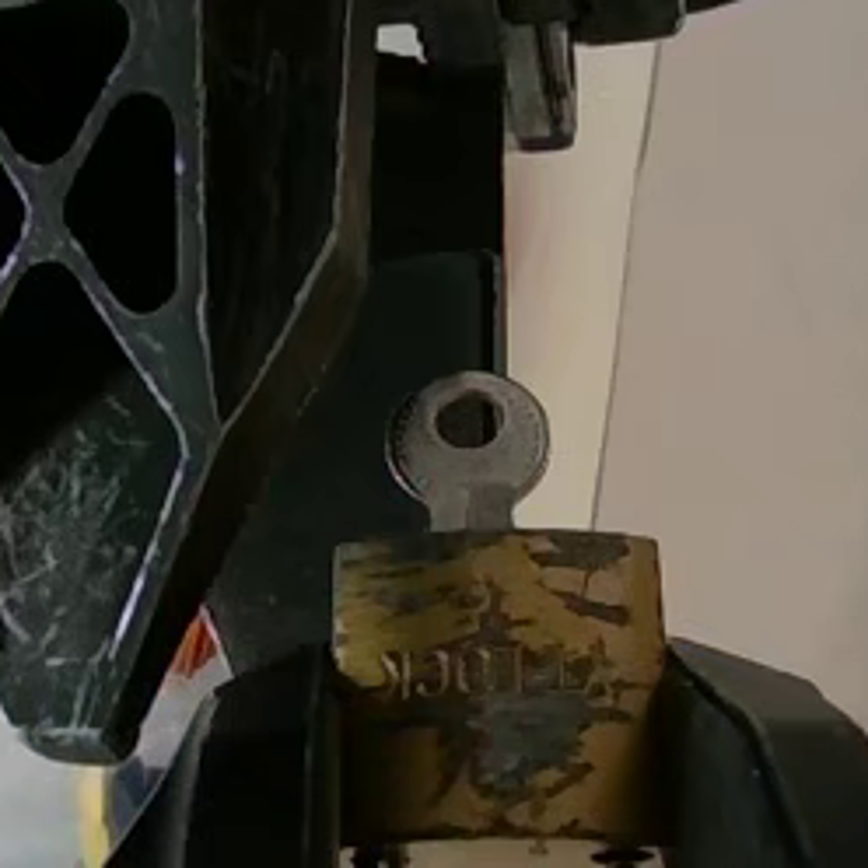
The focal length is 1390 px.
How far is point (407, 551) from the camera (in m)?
0.096
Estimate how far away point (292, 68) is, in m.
0.075
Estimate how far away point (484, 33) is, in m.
0.120
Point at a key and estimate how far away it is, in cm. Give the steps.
Location: (470, 453)
Edges: (390, 451), (547, 451)
Apparent size = 547 - 390 = 157 px
Actual size ≈ 1.2 cm
Distance from the camera = focal length × actual size / apparent size = 1390 × 1.2 / 157 = 10.6 cm
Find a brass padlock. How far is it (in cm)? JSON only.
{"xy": [495, 694], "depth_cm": 9.2}
